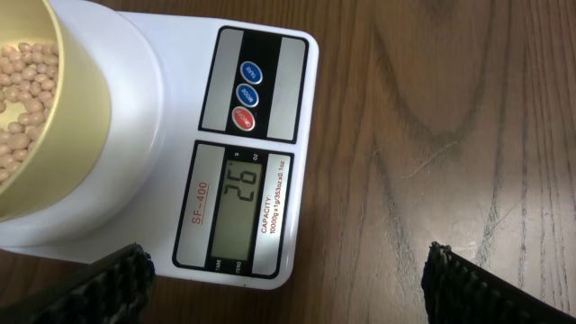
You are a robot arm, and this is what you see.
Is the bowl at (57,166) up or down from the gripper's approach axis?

up

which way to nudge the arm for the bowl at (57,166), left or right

left

